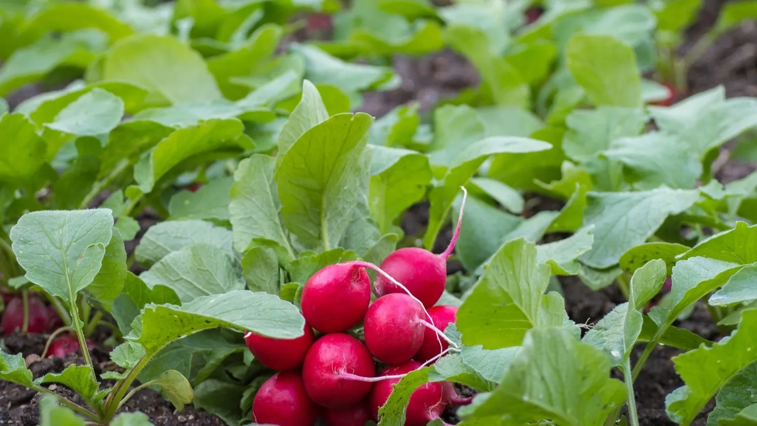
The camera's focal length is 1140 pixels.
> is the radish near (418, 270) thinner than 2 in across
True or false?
True
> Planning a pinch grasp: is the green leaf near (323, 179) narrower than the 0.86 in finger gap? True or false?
False
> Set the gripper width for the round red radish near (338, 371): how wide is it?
It measures about 1.1 in.
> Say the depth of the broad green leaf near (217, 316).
15.6 in.
